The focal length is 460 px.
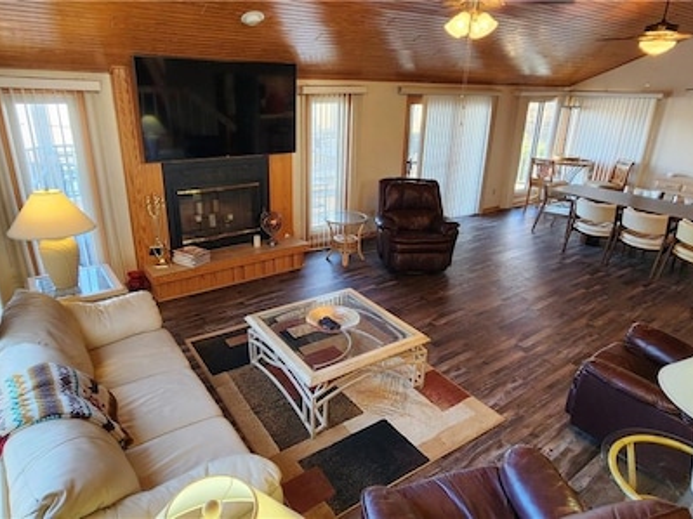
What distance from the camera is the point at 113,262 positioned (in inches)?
170

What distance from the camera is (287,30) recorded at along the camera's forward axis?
148 inches

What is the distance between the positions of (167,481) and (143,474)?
0.22m

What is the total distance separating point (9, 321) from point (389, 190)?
394 centimetres

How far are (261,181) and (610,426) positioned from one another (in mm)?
3803

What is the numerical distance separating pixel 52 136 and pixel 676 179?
304 inches

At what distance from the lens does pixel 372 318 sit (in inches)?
134

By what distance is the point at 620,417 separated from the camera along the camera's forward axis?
2.47 m

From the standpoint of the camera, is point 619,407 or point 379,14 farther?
point 379,14

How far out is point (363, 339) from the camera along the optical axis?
123 inches

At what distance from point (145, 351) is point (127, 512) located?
131cm

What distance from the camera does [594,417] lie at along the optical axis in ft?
8.60

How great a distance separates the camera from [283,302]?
4.37 m

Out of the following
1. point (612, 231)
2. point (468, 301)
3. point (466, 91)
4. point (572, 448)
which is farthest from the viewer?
point (466, 91)

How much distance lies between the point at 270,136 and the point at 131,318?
8.47 feet

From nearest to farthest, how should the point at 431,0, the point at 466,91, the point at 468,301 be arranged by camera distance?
1. the point at 431,0
2. the point at 468,301
3. the point at 466,91

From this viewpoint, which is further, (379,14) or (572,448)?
(379,14)

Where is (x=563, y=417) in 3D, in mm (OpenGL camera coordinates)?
(1381, -1005, -2940)

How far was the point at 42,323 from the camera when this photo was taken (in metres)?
2.30

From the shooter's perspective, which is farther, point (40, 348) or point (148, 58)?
point (148, 58)

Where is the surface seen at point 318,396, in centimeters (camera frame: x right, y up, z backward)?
(-17, -82, -276)

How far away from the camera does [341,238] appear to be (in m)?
5.30

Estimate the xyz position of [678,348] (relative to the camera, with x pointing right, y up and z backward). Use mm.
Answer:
(1967, -525, -2745)
